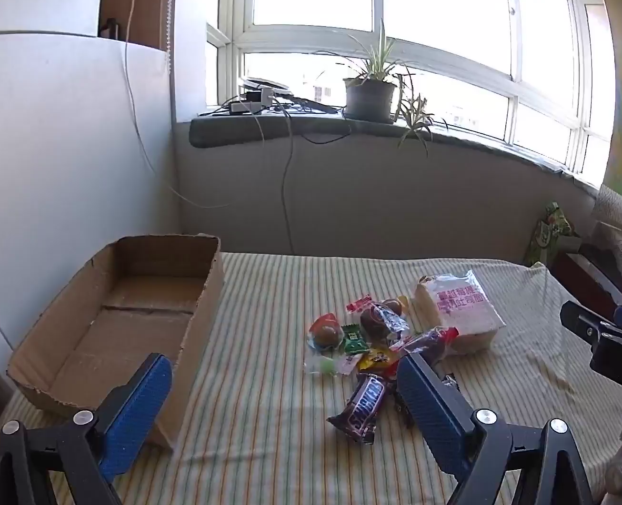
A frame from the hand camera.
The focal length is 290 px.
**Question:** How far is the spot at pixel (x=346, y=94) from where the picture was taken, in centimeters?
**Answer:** Around 70.5 centimeters

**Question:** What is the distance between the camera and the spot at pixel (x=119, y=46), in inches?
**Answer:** Around 13.7 inches

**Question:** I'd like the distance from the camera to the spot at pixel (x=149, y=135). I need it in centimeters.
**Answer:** Around 53.9 centimeters

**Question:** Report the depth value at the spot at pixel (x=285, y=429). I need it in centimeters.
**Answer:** Around 20.6 centimeters

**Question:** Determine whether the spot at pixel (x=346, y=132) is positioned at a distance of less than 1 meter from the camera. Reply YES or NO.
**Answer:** YES

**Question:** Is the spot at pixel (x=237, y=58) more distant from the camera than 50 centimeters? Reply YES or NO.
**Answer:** YES

